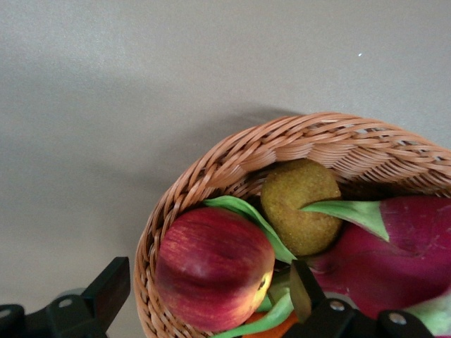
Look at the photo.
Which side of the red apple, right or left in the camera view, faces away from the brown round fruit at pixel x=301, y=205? left
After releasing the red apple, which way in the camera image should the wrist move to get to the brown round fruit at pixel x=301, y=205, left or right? right
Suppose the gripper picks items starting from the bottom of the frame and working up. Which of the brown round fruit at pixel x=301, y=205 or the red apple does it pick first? the red apple
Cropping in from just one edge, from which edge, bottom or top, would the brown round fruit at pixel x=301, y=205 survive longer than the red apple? bottom
